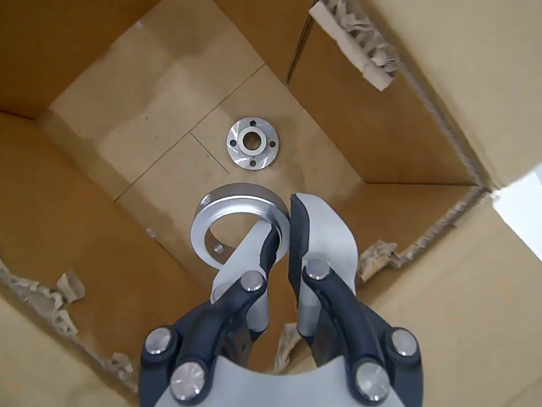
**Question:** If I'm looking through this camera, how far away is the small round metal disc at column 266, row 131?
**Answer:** Somewhere near 270 mm.

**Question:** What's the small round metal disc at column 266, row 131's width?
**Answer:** I'd say 57 mm.

